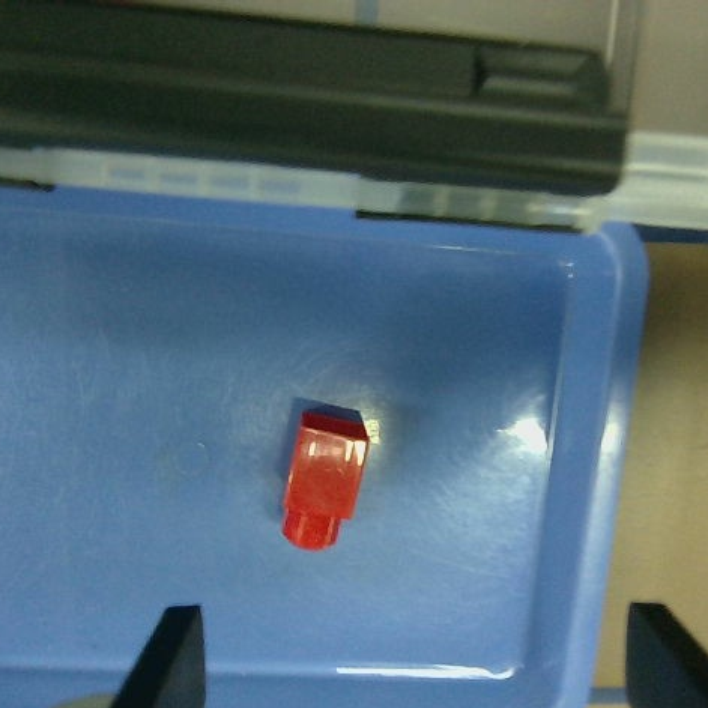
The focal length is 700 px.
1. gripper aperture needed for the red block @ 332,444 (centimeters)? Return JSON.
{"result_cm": 3.3}
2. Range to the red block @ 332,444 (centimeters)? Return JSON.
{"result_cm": 32.0}
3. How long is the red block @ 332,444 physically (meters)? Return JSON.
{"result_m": 0.064}
